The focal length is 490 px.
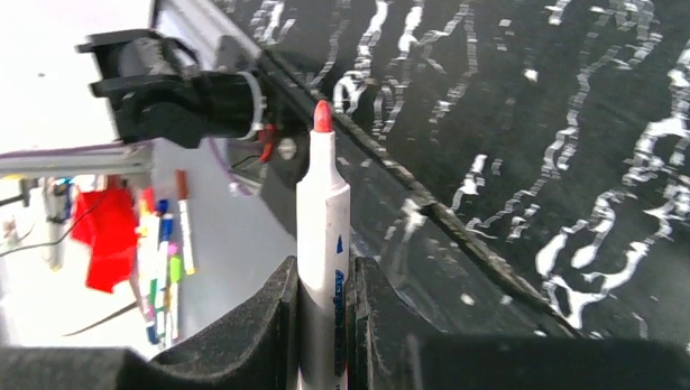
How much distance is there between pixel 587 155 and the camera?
0.787 feet

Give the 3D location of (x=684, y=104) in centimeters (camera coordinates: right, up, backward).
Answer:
(14.6, 3.9, -20.6)

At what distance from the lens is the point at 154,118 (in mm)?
387

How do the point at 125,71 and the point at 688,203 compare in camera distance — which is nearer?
the point at 688,203

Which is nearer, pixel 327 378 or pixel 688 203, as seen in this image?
pixel 327 378

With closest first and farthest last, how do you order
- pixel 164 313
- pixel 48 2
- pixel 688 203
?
pixel 688 203 < pixel 48 2 < pixel 164 313

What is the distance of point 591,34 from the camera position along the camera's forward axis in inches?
9.24

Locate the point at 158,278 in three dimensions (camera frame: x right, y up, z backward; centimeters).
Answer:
(-27.2, -12.2, -71.0)

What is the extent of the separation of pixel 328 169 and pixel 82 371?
10.2cm

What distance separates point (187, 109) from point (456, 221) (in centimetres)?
23.4

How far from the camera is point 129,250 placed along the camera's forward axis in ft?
2.717

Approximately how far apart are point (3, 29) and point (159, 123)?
0.348 m

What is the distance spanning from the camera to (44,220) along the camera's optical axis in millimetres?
1227

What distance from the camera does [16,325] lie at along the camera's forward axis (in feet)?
7.083

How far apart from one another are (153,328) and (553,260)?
0.723m

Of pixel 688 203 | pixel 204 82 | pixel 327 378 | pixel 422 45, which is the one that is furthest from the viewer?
pixel 204 82

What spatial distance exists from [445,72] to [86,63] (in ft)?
0.872

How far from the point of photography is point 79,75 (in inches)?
14.35

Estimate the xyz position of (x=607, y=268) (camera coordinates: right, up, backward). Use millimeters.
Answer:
(130, -36, -236)

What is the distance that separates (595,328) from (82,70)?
1.254ft

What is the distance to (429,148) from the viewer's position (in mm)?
320

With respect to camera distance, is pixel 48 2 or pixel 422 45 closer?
pixel 422 45

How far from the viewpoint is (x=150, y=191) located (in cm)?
74.5
